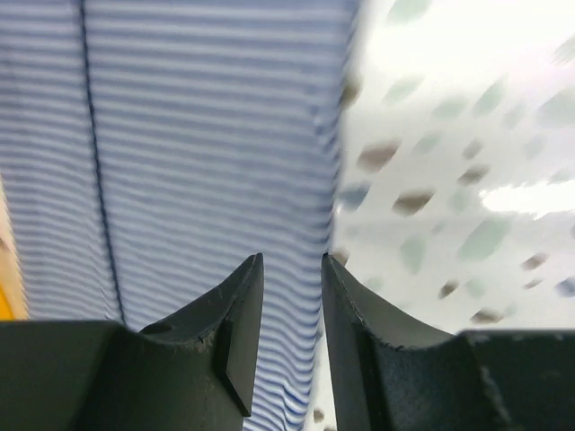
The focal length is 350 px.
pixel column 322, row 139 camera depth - 19.3 cm
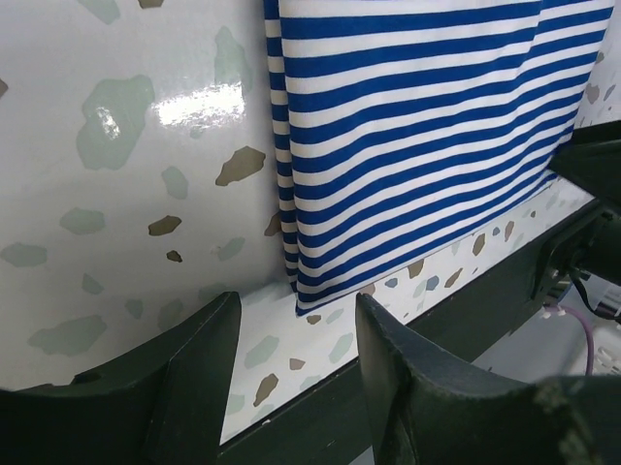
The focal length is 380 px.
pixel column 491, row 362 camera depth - 40.8 cm
